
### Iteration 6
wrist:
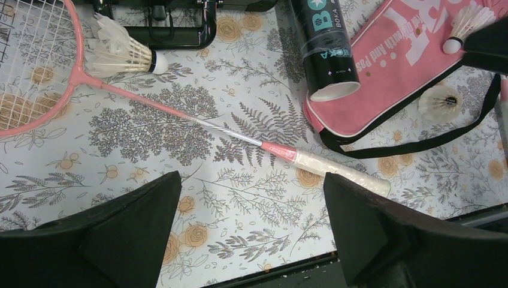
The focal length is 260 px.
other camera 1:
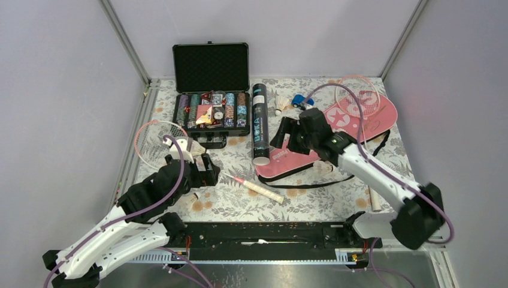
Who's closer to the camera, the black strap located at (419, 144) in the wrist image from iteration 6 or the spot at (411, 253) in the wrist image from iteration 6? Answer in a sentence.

The closer one is the spot at (411, 253) in the wrist image from iteration 6.

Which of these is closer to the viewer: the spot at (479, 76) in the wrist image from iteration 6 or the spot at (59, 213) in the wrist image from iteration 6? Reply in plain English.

Looks like the spot at (59, 213) in the wrist image from iteration 6.


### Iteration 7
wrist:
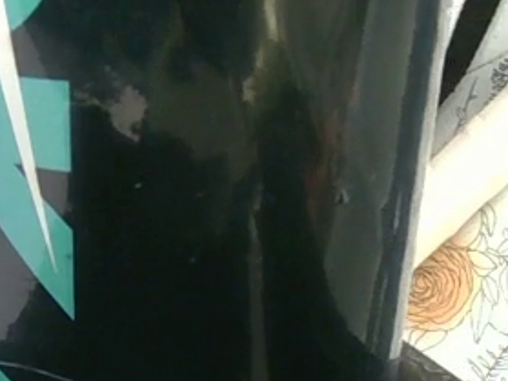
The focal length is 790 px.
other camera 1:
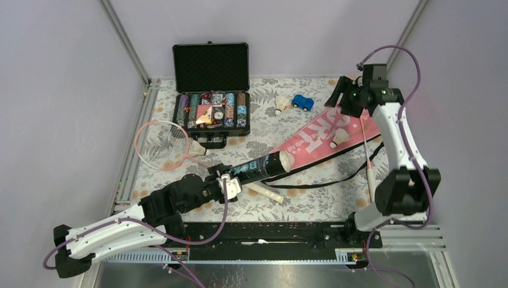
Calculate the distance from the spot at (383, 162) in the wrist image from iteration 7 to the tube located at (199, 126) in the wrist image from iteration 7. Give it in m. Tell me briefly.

Roughly 0.021 meters.

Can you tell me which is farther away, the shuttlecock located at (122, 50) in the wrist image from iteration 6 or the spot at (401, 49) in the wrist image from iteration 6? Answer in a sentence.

I think the spot at (401, 49) in the wrist image from iteration 6.

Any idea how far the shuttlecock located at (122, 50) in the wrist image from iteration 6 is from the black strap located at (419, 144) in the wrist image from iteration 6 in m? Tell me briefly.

approx 0.467 meters

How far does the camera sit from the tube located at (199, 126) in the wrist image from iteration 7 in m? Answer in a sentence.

The tube located at (199, 126) in the wrist image from iteration 7 sits about 0.074 meters away.

